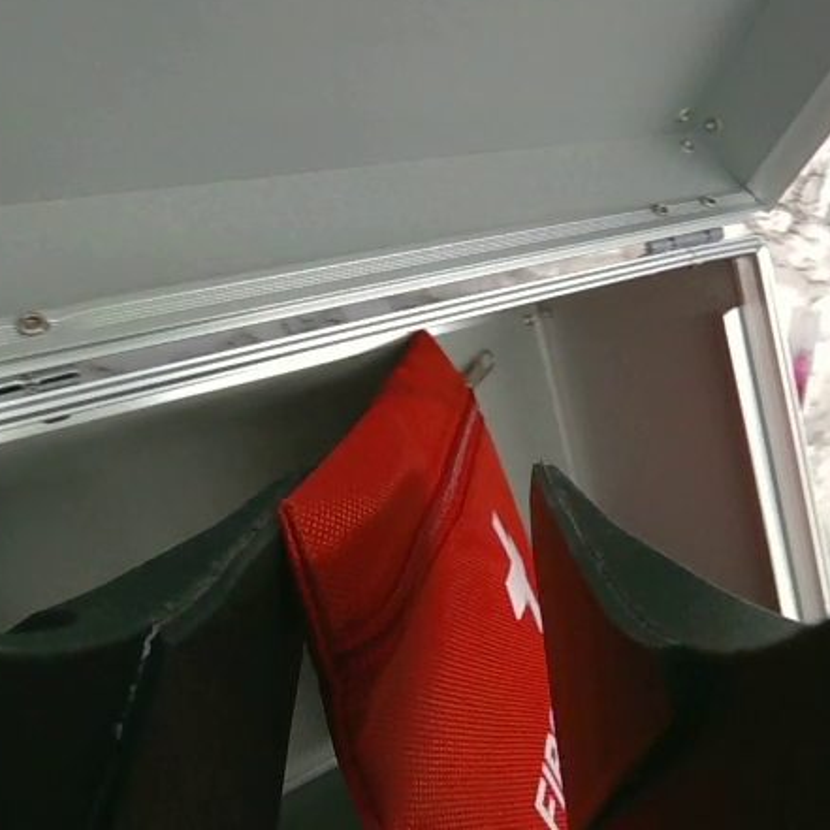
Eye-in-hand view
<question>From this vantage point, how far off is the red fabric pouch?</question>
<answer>about 14.7 centimetres</answer>
